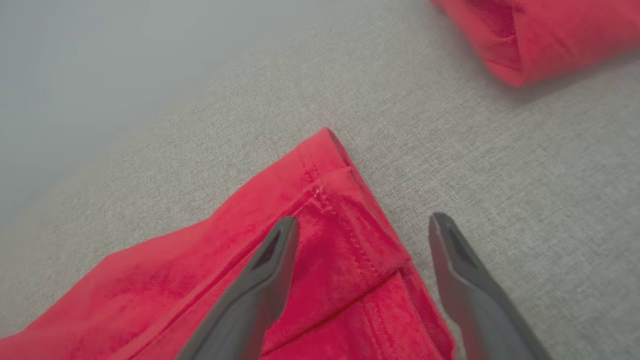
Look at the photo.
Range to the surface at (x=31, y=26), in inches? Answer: 20.7 inches.
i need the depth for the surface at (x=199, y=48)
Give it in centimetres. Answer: 60.1 centimetres.
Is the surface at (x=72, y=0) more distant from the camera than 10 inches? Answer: Yep.
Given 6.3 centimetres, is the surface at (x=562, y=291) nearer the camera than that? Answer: Nope.
